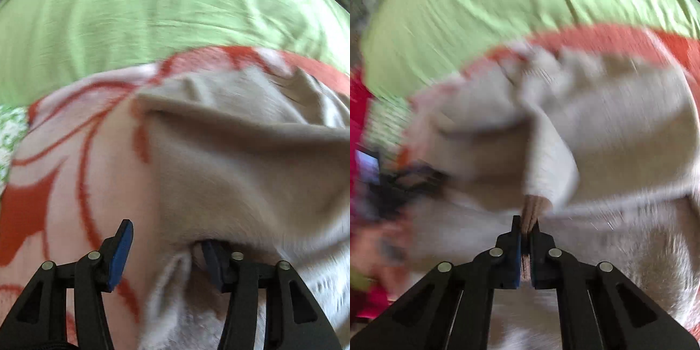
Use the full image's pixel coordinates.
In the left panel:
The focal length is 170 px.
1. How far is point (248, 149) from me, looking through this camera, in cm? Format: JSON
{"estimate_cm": 14.4}
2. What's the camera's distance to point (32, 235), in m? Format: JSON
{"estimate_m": 0.178}
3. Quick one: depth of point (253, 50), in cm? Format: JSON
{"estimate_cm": 19.2}
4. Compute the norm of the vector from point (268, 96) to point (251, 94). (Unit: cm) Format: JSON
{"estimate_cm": 2.3}
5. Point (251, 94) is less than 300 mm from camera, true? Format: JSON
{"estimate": true}
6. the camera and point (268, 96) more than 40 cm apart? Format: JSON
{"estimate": false}
